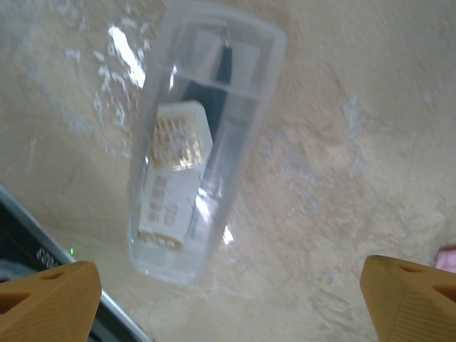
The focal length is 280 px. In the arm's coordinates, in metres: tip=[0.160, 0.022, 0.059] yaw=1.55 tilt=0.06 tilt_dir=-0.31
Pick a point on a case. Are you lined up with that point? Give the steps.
Case: pixel (189, 143)
Going straight down, the gripper lands at: (229, 189)
Error right in the image ≈ -0.016 m
Error up in the image ≈ 0.032 m
Image right, in the arm's axes = (cos(yaw), sin(yaw)) = (cos(1.55), sin(1.55)) = (0.021, 1.000)
Image up, in the arm's axes = (-sin(yaw), cos(yaw)) = (-1.000, 0.021)
Move = error right × image right + error up × image up = -0.016 × (0.021, 1.000) + 0.032 × (-1.000, 0.021) = (-0.032, -0.015) m
Target = tip + move = (0.160, 0.022) + (-0.032, -0.015) = (0.128, 0.007) m
Distance to move = √((-0.032)² + (-0.015)²) = 0.035 m
Lined up (within 0.02 m)? 0.035 ≥ 0.02, so no
